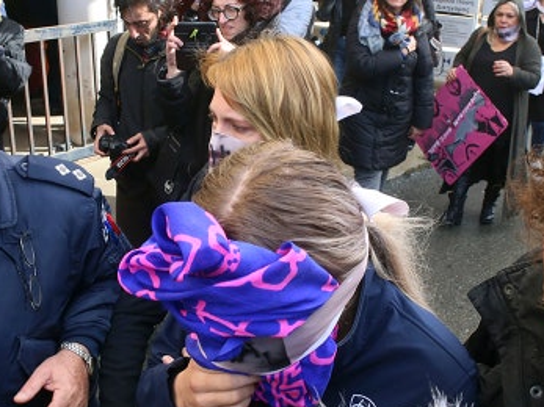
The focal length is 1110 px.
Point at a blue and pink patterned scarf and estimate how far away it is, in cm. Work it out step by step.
Pixel: (239, 302)
Edges: (154, 234), (330, 374)
Size in pixels = √((330 − 154)² + (374 − 234)²) = 225 px
Real size ≈ 25.9 cm
Depth = focal length × real size / size in pixels = 1110 × 25.9 / 225 = 127.8 cm
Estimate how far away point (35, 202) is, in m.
1.688
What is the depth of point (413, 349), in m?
1.425
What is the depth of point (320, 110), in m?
2.015
